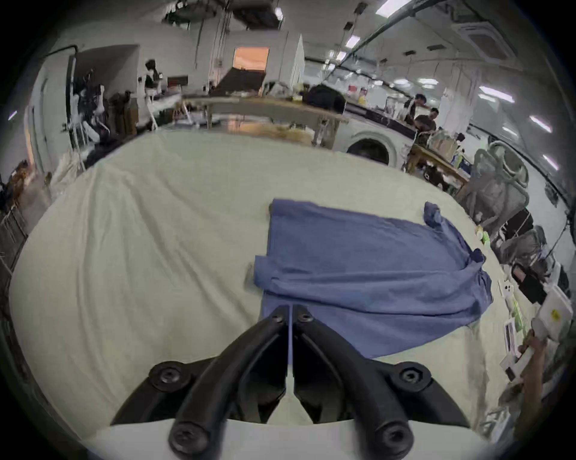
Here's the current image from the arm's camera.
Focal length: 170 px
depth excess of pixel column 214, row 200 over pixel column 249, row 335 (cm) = 23.5
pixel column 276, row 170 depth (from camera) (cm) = 44.7
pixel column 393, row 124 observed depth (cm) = 87.1
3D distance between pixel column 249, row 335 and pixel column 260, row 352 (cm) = 1.1
